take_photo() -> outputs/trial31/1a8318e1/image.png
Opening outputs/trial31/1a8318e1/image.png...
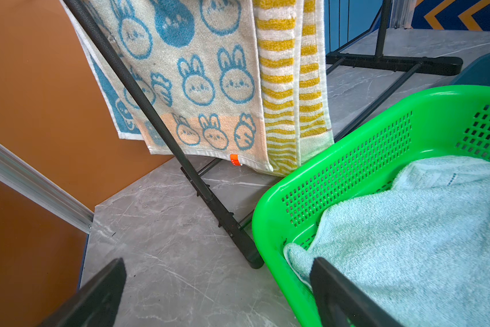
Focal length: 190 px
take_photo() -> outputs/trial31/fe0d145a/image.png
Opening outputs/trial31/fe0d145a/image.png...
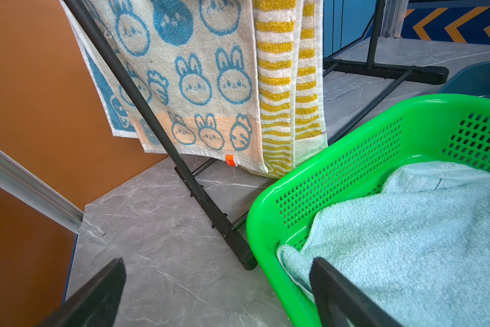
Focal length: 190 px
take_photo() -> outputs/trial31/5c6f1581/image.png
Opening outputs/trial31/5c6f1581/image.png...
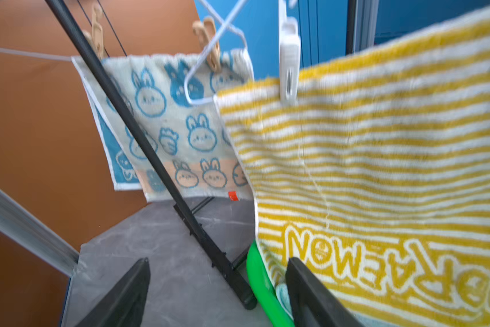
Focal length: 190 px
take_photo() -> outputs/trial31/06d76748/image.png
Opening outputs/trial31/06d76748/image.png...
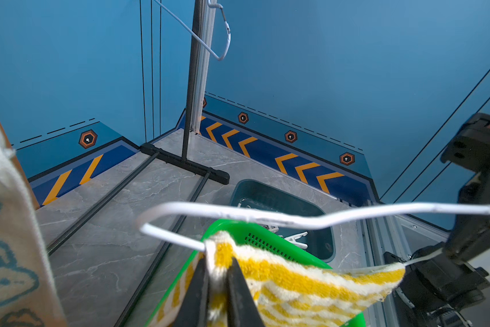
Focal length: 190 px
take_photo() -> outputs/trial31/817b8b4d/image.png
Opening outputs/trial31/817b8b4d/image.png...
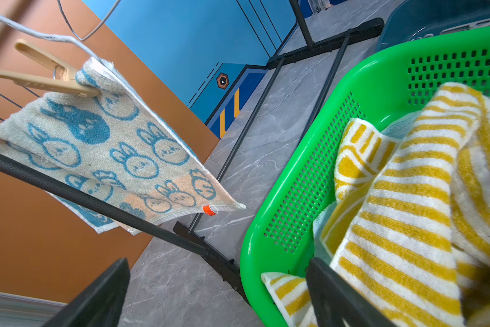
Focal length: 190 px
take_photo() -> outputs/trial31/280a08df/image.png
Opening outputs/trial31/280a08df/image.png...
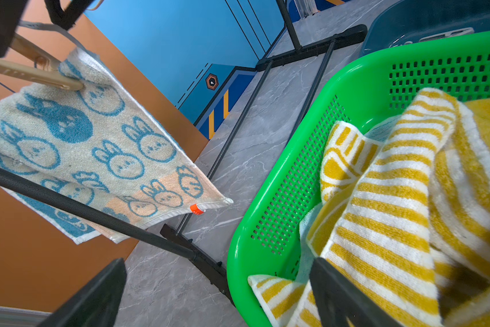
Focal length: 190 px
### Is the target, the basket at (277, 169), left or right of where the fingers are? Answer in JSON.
{"result": "right"}

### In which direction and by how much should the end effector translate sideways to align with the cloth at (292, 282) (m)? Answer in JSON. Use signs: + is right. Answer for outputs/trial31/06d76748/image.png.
{"right_m": 0.047}

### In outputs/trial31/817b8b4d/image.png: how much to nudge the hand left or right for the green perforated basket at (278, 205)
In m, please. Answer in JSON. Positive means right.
{"right_m": 0.081}

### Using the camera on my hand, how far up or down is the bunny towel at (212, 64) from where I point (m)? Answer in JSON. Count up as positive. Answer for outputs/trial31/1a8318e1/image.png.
{"up_m": 0.077}

